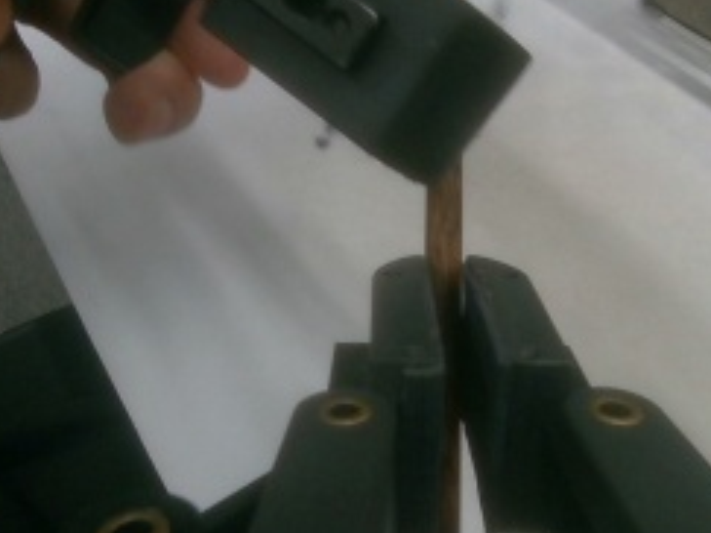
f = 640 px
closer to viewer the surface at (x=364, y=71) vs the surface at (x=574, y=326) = The surface at (x=364, y=71)
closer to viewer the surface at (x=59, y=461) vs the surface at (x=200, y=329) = The surface at (x=200, y=329)
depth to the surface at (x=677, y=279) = 7.3 inches
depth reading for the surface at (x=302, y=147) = 9.0 inches
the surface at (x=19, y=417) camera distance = 12.6 inches
